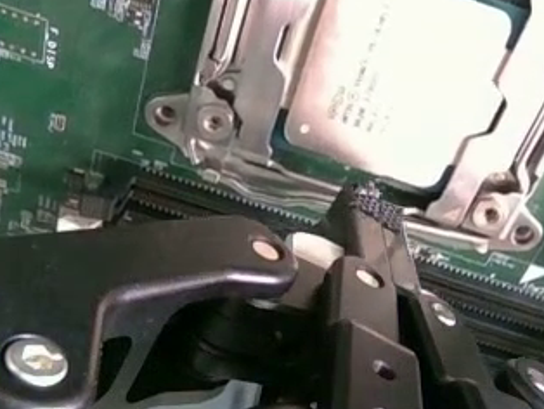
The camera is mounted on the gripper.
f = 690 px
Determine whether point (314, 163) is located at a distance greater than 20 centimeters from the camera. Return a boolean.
False
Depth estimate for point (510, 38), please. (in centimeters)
14.5 centimeters
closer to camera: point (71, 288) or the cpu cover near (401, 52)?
Point (71, 288)
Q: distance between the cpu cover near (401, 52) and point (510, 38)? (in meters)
0.023 meters
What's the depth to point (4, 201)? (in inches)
7.4 inches
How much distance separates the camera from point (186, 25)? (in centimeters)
15.9 centimeters
